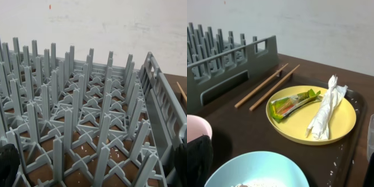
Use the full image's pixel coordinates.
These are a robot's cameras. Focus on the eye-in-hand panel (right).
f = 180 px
### I need to center on the blue bowl seen at (262, 170). Shift left or right?
left

### What's the forward offset of the blue bowl seen at (262, 170) from the fingertips along the tool axis (centimetres)? Round it. Leave out the unit.
10

### My hand camera: how far up or down to the blue bowl seen at (262, 170) from my aim (centimetres)? Round it.
13 down

